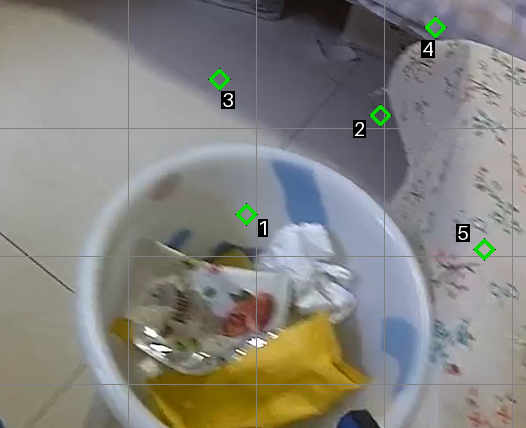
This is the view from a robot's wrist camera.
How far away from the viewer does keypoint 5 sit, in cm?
27.4 cm, roughly.
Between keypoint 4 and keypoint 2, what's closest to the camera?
That would be keypoint 4.
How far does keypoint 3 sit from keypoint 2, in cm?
28.6 cm
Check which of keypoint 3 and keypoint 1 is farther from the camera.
Looks like keypoint 3.
